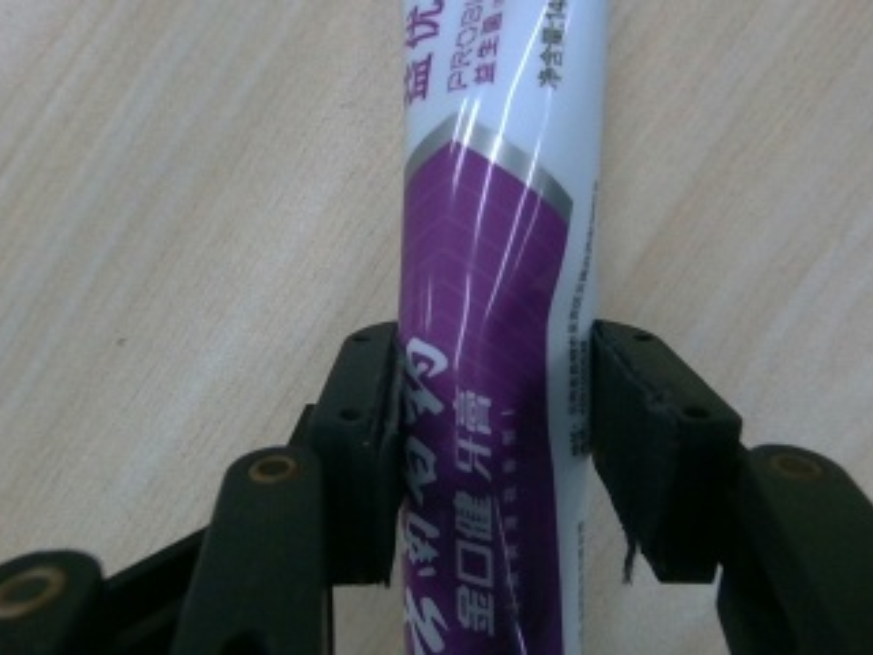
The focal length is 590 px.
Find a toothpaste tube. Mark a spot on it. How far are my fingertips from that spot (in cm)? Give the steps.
Where the fingertips would meet: pixel (500, 367), depth ~ 11.4 cm
Toothpaste tube: pixel (503, 58), depth ~ 7.5 cm
Forward = object depth - fingertip depth = 7.5 - 11.4 = -3.9 cm
Right of the fingertips ~ -0.3 cm
Down from the fingertips ~ -4.2 cm
Straight-line distance = sqrt(forward**2 + right**2 + down**2) = sqrt((-3.9)**2 + (-0.3)**2 + (-4.2)**2) = 5.7 cm
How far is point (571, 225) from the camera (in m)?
0.078
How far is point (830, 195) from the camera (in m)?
0.110
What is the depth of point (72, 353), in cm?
11.5
